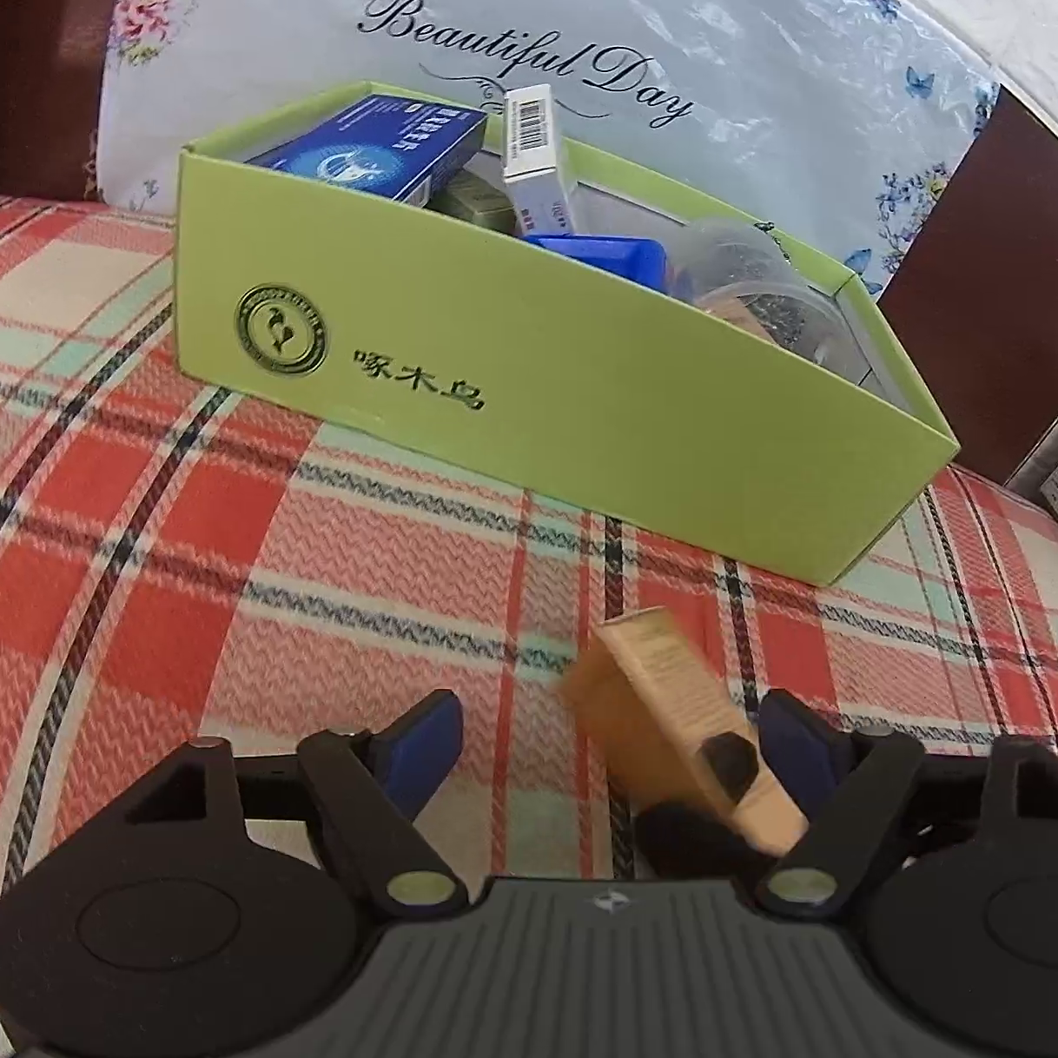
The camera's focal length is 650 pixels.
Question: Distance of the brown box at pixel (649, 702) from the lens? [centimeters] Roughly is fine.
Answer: 16 cm

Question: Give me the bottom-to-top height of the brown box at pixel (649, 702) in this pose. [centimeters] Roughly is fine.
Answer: 3 cm

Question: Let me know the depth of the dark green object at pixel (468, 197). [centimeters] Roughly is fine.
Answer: 21 cm

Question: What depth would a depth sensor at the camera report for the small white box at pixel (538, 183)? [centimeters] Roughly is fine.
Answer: 20 cm

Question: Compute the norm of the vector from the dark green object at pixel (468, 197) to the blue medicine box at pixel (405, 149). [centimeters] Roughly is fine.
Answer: 3 cm

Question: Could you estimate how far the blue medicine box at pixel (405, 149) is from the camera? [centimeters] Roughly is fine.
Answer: 19 cm

